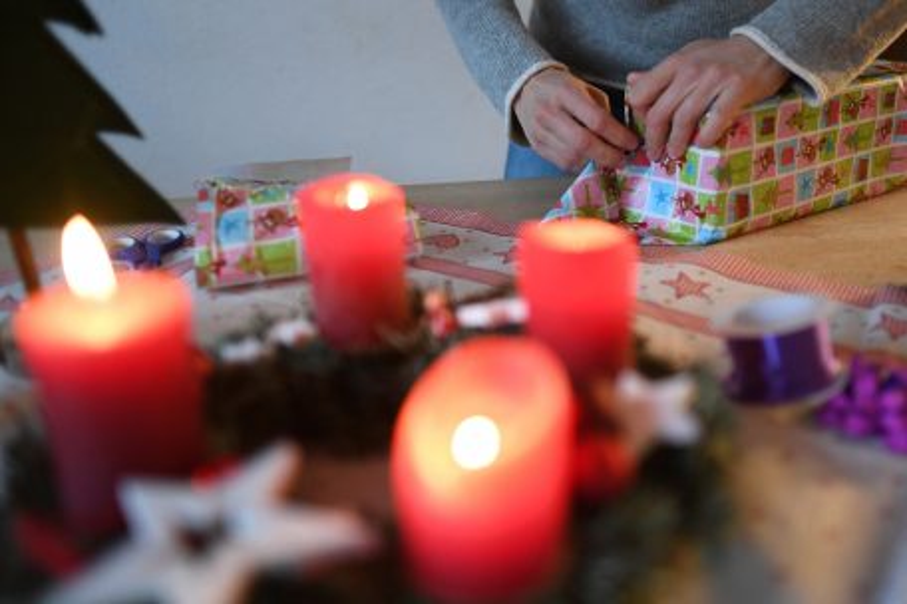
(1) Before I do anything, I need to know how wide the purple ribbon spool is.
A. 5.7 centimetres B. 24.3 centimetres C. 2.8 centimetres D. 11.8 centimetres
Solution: A.
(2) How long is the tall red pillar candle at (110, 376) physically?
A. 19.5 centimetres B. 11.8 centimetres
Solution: B.
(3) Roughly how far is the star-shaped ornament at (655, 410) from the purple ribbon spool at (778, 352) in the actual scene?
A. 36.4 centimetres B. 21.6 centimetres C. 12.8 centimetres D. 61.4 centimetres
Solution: C.
